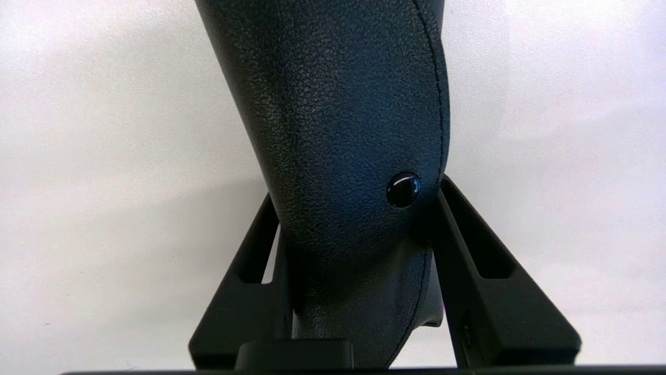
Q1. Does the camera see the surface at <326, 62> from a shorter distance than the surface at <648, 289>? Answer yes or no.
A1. yes

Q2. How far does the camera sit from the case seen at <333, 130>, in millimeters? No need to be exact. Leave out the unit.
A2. 87

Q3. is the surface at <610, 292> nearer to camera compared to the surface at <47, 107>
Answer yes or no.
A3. no

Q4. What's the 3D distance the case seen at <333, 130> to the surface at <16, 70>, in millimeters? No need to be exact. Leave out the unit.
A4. 117

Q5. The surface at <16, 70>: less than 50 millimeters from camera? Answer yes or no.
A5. no

